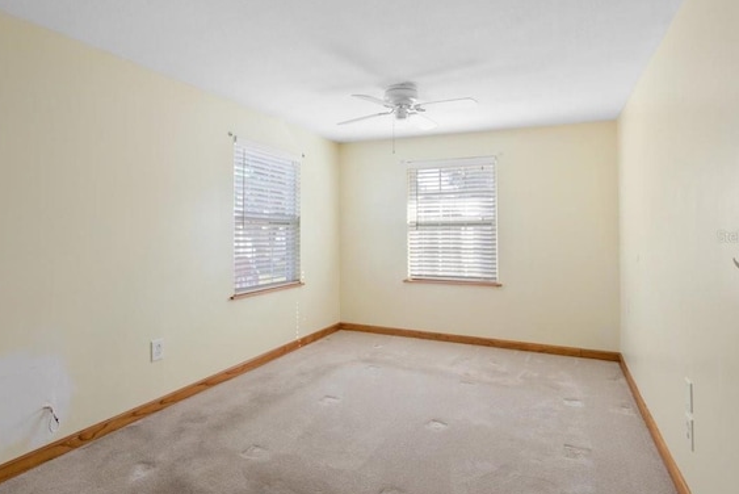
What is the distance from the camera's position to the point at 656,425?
8.26 feet

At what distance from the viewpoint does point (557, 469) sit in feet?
7.38

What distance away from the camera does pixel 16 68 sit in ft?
7.08

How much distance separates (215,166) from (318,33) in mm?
1558

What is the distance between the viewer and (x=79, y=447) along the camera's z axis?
2.45m

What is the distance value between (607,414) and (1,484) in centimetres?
339

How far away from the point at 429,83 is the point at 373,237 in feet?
7.57

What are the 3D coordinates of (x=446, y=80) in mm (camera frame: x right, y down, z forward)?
(535, -1149, 3010)

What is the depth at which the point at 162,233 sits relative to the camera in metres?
2.99

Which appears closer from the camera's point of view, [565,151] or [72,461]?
[72,461]

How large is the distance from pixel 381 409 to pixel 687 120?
236cm

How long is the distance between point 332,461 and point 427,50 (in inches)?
91.6

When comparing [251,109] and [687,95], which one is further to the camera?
[251,109]

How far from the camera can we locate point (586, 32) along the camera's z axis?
2.31 m

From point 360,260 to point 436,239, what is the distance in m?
0.94

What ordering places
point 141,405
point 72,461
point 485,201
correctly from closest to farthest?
point 72,461, point 141,405, point 485,201

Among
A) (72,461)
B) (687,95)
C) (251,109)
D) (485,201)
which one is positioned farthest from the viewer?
(485,201)

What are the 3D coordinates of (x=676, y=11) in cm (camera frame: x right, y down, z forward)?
(145, -111, 206)

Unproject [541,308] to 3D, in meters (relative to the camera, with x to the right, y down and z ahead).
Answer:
(1.70, 0.60, 4.38)

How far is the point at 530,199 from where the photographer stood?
4.40 metres

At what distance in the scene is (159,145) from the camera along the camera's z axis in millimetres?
2954

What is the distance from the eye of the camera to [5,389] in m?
2.15

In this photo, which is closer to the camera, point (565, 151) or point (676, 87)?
point (676, 87)
